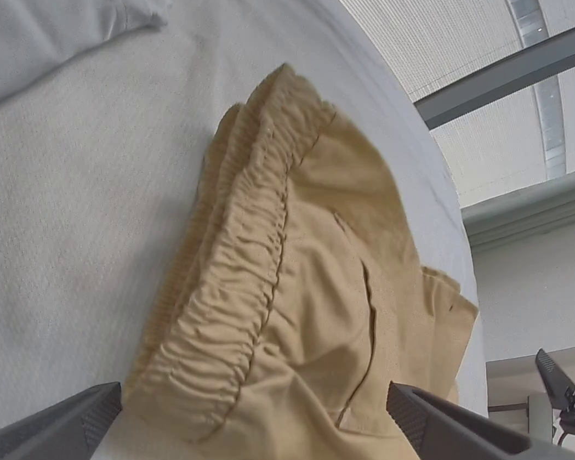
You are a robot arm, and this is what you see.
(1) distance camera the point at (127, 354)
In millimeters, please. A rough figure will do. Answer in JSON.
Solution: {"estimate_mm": 89}
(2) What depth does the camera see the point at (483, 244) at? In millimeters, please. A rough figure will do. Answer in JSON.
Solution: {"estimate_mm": 1697}
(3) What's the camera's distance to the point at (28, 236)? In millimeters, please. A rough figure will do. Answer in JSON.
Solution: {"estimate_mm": 74}
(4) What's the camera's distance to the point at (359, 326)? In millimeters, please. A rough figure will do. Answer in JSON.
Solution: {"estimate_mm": 109}
